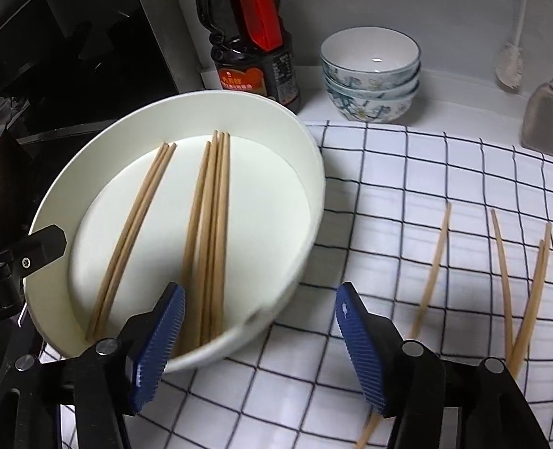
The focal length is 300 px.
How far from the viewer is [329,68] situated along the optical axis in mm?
285

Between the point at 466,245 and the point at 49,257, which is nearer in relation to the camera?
the point at 49,257

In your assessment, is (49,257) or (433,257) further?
(433,257)

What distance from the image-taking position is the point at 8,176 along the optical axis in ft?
0.792

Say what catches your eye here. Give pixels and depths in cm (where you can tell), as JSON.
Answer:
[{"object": "round white basin", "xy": [307, 176]}, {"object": "spatula", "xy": [548, 118]}, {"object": "brush", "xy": [507, 62]}, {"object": "soy sauce bottle", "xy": [249, 18], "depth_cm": 25.8}]

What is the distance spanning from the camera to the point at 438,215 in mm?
260

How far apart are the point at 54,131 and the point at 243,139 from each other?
0.513m

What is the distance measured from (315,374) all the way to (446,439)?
123 millimetres

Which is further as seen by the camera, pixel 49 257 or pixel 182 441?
pixel 182 441

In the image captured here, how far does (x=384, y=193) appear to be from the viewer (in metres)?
0.283

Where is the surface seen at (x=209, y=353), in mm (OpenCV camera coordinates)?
(-36, 70, 147)

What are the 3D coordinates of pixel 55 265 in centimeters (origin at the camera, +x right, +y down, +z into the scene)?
(-23.1, 4.4, 24.6)

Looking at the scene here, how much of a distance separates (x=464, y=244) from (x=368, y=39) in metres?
0.260

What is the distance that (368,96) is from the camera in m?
0.283

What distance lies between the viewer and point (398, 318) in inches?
8.50

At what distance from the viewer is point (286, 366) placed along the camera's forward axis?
0.684 ft

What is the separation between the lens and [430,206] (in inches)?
10.51

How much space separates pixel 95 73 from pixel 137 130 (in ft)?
0.616
